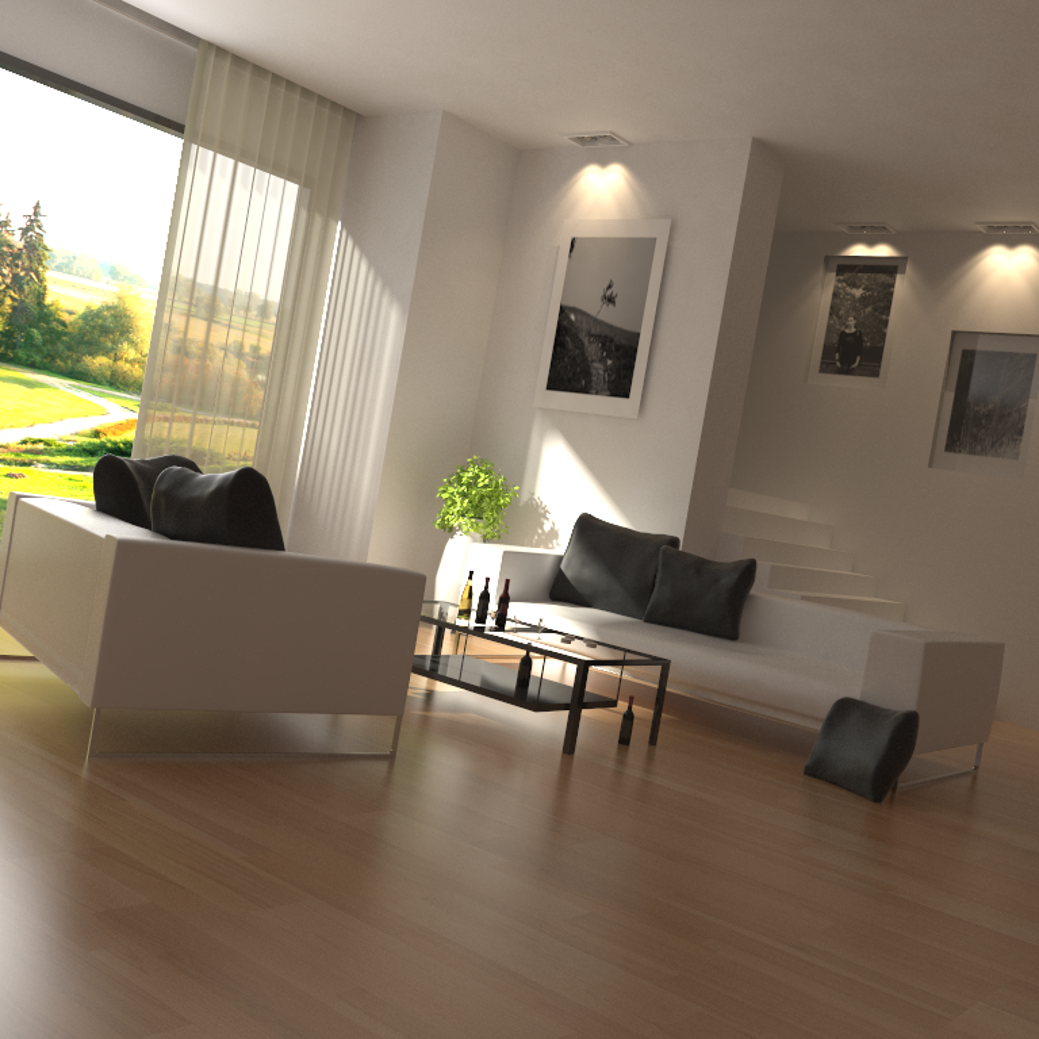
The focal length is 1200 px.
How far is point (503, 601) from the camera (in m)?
6.082
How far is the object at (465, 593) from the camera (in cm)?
613.2
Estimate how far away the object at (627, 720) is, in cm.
580.1
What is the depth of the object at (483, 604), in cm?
606.9
